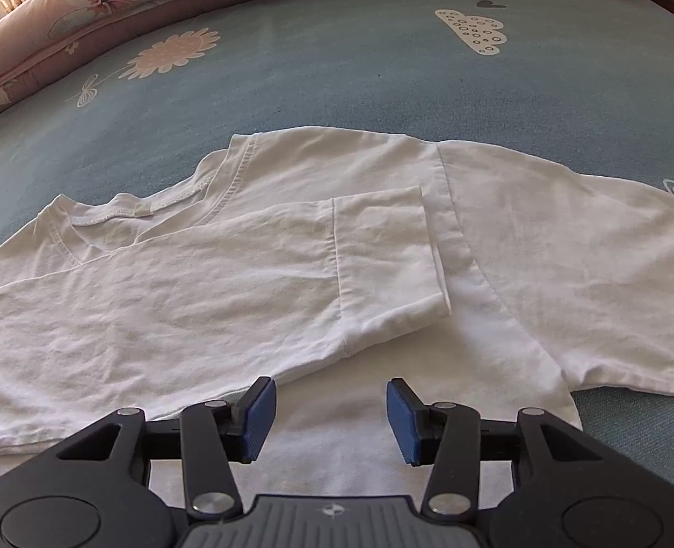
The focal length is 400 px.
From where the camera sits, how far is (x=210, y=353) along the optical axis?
19.9cm

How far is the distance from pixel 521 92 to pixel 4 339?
46.2cm

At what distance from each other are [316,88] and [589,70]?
272 millimetres

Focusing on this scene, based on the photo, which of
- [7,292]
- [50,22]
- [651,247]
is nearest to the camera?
[651,247]

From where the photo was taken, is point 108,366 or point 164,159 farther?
point 164,159

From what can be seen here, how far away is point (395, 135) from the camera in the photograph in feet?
0.86

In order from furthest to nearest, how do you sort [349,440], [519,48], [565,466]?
[519,48], [349,440], [565,466]

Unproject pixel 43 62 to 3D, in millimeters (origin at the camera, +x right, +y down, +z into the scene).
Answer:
(-569, -426, 542)

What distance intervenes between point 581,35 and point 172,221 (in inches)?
19.18

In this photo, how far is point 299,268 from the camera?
0.22 m

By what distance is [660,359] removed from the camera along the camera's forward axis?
148 millimetres

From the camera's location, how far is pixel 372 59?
0.34 m

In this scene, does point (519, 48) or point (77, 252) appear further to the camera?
point (519, 48)

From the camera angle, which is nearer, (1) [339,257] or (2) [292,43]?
(1) [339,257]

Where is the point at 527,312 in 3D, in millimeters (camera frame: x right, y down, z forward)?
(92, 18, 177)

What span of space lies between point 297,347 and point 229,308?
0.05 m

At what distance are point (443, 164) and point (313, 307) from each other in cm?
12.2

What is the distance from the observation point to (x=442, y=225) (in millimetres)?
215

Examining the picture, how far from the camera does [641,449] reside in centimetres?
13.1

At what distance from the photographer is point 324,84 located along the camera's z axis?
12.77 inches

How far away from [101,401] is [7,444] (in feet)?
0.31

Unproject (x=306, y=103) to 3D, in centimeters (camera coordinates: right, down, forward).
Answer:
(-2.5, -14.1, 31.0)

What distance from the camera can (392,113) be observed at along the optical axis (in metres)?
0.28
